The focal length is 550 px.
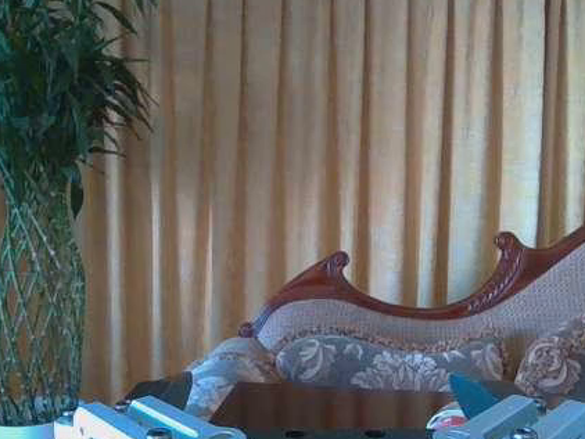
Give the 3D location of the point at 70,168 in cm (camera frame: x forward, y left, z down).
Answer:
(185.1, 74.8, -17.1)

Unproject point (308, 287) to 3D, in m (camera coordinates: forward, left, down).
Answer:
(1.882, -0.056, 0.236)

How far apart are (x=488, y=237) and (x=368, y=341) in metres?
0.928

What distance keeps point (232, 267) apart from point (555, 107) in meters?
1.559

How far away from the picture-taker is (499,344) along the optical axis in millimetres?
1638

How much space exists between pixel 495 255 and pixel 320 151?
873 millimetres

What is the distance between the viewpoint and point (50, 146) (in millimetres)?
1809

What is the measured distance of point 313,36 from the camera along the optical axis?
242.3cm

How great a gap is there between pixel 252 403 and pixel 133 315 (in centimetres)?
198.1

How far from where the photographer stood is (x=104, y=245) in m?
2.534

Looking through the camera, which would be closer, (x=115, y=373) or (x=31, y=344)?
(x=31, y=344)

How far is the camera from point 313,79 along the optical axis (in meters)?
2.424

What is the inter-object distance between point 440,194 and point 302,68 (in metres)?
0.811

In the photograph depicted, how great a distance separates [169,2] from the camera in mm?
2488

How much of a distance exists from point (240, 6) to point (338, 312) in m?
1.449

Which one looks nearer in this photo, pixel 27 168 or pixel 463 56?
pixel 27 168

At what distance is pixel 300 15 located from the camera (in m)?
2.429

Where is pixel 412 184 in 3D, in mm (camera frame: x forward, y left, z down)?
(2379, -520, -148)

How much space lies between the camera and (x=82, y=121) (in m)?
1.731

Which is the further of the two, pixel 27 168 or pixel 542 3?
pixel 542 3

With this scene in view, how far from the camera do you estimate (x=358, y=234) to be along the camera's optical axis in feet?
7.923
